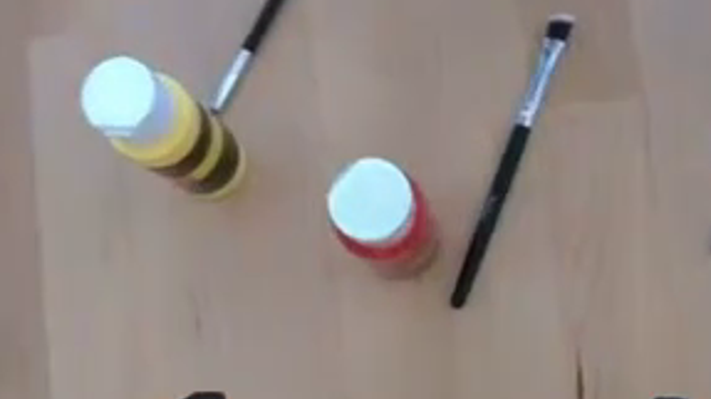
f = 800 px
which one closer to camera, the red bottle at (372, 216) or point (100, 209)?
Going with the red bottle at (372, 216).
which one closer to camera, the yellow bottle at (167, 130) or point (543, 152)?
Going with the yellow bottle at (167, 130).
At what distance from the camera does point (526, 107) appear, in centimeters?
Approximately 35.1 cm.
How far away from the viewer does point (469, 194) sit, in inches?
Point (469, 194) sits about 13.9 in away.
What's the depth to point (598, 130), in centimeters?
About 35.1 cm from the camera.
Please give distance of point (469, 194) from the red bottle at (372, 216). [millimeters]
approx 107 mm
